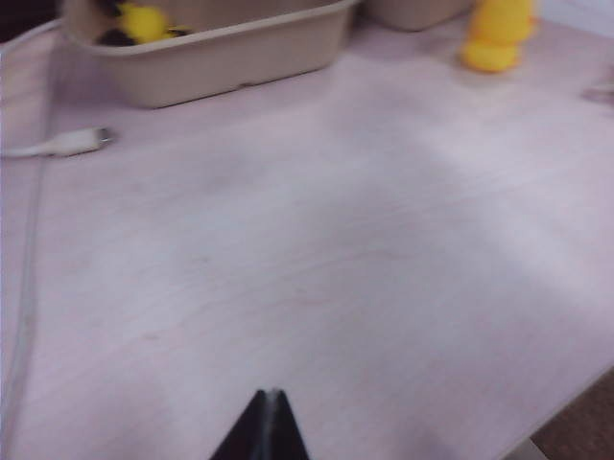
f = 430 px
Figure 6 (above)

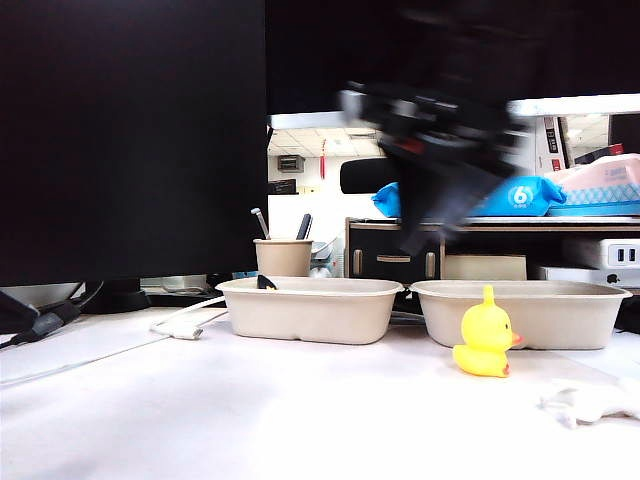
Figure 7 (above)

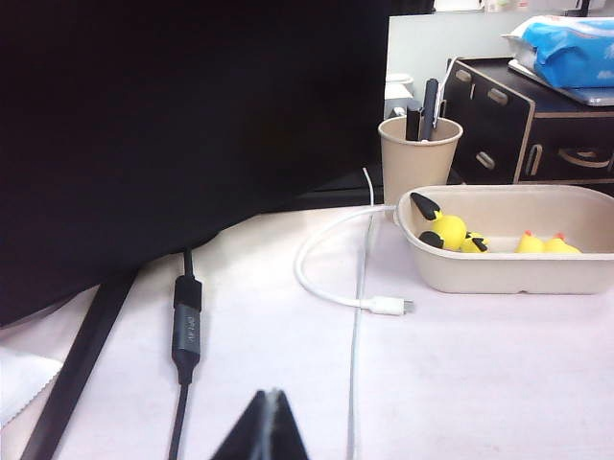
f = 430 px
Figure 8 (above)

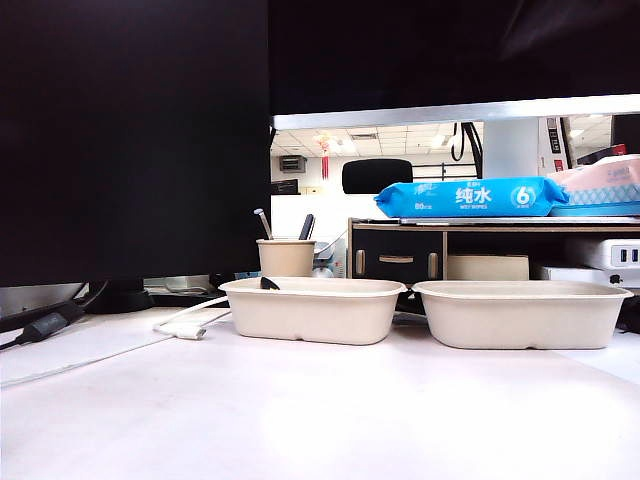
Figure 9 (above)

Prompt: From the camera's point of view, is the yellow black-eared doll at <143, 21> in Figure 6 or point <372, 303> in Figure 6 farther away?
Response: the yellow black-eared doll at <143, 21> in Figure 6

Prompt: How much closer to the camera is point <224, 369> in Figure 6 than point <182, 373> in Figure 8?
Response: 10.5 centimetres

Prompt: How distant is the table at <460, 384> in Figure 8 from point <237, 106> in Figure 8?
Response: 23.6 centimetres

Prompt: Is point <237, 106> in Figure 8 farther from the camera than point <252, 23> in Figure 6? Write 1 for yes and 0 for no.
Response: 1

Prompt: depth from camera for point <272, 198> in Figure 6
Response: 22.6 centimetres

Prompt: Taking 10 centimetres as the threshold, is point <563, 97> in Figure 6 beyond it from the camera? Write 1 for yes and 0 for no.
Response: 1

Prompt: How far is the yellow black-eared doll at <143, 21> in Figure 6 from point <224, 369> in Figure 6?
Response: 23.2 centimetres

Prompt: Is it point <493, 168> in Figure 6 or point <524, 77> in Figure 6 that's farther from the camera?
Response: point <524, 77> in Figure 6

